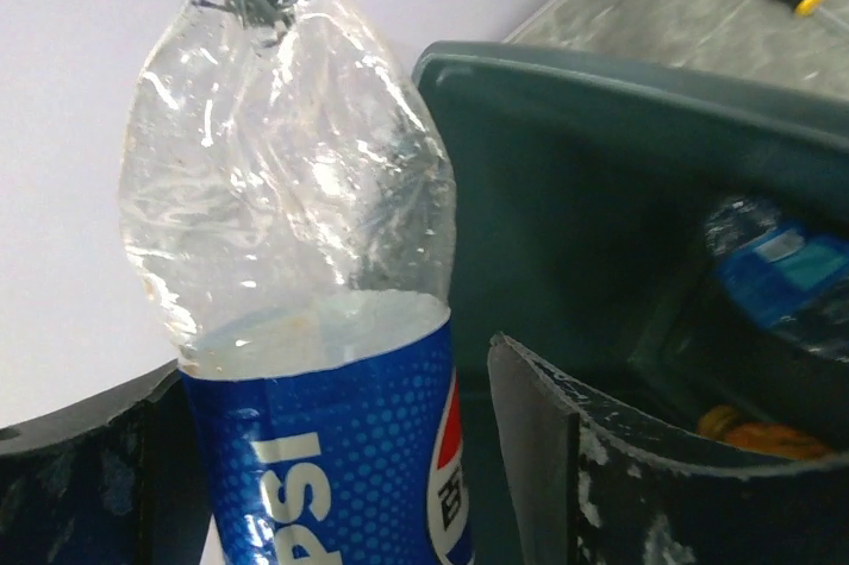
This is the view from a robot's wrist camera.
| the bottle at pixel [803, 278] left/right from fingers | Right by 33 centimeters |
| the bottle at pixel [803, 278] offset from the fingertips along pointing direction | 18 centimeters |
